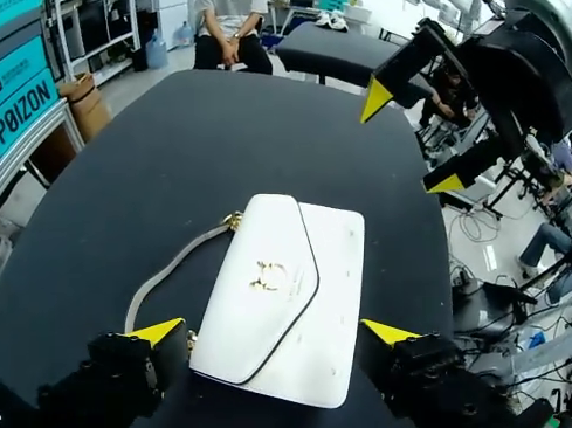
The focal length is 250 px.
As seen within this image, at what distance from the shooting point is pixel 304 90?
0.58 meters

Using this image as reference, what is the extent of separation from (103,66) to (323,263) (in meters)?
3.94

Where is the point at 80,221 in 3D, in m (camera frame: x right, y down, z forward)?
(-0.304, 0.002, 0.274)

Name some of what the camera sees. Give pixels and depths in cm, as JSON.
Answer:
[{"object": "bag", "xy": [302, 312], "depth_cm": 19.2}, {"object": "plain gold clasp", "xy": [270, 274], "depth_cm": 21.3}]

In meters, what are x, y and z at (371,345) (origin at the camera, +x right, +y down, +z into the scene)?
(0.037, 0.054, 0.089)

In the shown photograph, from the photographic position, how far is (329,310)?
0.20 metres

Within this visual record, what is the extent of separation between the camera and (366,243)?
0.31m

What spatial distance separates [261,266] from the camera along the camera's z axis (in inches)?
8.62

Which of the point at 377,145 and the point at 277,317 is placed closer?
the point at 277,317

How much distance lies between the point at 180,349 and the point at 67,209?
0.37m

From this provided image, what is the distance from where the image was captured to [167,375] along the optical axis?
7.3cm

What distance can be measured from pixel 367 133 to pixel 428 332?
1.300 feet

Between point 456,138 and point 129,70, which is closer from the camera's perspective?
point 456,138

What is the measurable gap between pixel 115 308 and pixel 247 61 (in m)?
1.59

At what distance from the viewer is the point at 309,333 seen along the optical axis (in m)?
0.18

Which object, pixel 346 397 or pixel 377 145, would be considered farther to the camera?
pixel 377 145

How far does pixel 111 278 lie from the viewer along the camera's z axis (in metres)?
0.23

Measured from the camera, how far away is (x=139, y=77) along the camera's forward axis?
2513mm
